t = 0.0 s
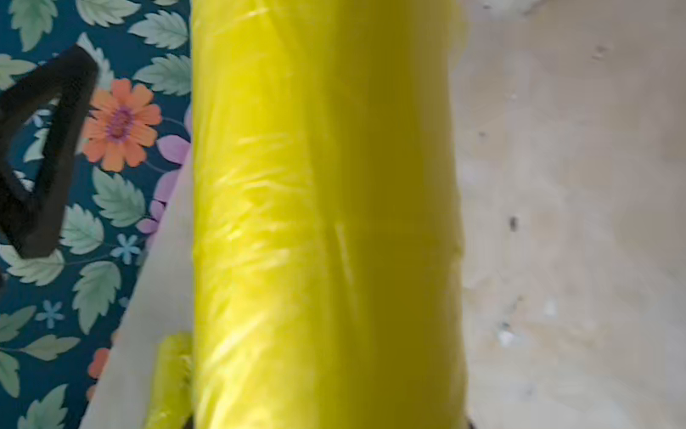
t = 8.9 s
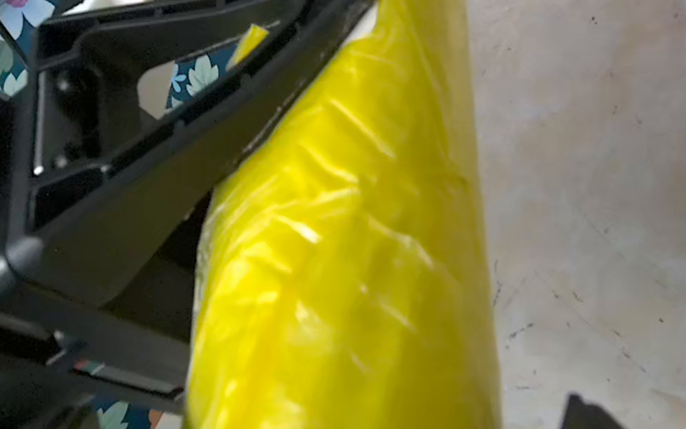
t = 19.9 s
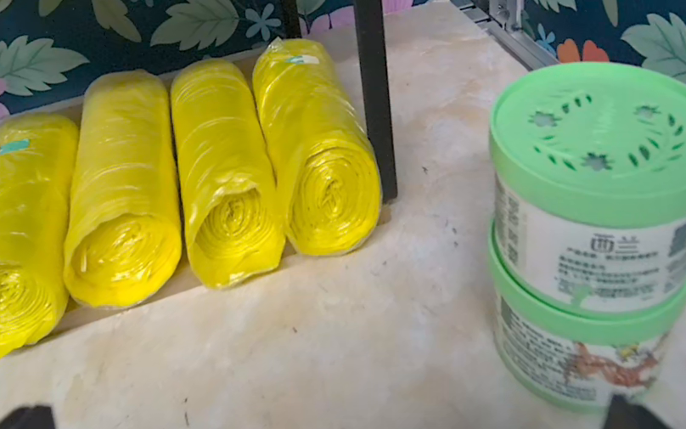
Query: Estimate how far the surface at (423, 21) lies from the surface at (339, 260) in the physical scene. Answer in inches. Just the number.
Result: 10
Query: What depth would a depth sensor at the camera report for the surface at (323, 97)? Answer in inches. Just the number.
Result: 11
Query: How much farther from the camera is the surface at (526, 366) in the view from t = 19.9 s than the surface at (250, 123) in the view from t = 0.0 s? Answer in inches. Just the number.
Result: 6
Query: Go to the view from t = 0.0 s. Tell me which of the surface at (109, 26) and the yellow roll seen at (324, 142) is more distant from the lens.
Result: surface at (109, 26)
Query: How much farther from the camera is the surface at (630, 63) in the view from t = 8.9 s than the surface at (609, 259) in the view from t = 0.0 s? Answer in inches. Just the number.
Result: 5
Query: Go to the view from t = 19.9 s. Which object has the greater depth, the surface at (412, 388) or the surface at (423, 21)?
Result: surface at (423, 21)
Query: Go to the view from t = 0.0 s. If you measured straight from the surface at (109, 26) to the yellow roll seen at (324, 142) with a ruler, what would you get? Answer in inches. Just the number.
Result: 26
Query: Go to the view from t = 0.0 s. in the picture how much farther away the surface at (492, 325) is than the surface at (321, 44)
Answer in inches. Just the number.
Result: 7
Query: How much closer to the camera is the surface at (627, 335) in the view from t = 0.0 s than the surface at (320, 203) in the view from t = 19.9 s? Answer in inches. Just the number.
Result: 2
